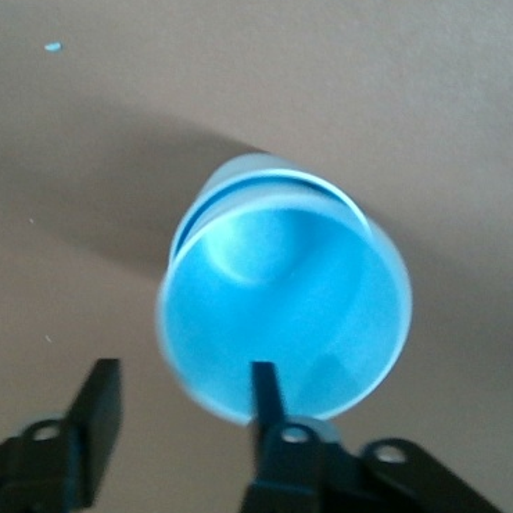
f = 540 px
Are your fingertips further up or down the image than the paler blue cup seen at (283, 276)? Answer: down
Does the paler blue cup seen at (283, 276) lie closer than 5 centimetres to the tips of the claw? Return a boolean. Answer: false
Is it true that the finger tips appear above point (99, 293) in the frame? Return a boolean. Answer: false
